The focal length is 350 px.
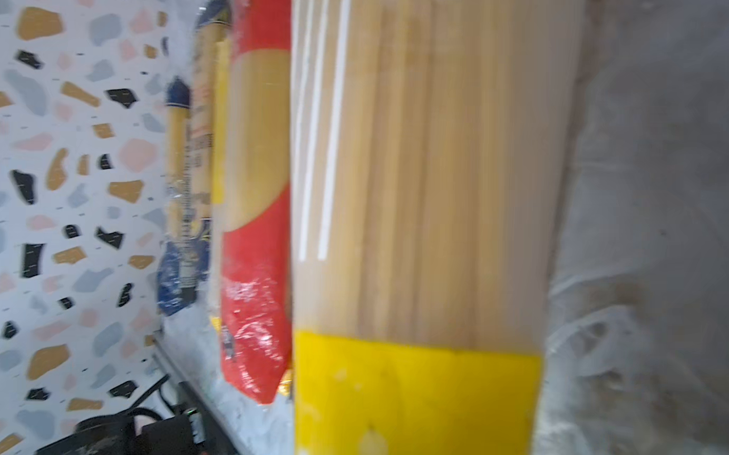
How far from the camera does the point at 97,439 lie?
37.8 cm

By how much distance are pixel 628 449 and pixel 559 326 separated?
0.147 feet

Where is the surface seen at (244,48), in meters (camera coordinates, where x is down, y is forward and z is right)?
(-0.111, 0.251, -0.079)

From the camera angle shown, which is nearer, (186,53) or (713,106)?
(713,106)

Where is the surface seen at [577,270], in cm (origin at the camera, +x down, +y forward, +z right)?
(1.6, 13.2, 8.4)

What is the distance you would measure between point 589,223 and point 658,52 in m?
0.057

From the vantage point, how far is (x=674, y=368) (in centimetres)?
10.8

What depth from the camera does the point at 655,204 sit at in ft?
0.376

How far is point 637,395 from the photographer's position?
0.115 m

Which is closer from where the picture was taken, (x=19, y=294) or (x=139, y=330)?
(x=19, y=294)

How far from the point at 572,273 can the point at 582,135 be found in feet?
0.165

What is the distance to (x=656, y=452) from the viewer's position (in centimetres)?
11.0

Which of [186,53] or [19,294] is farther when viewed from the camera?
[19,294]

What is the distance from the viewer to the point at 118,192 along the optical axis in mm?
674

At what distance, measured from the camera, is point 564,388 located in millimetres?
134

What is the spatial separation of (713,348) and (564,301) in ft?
0.149

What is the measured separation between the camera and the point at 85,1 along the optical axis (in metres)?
0.637
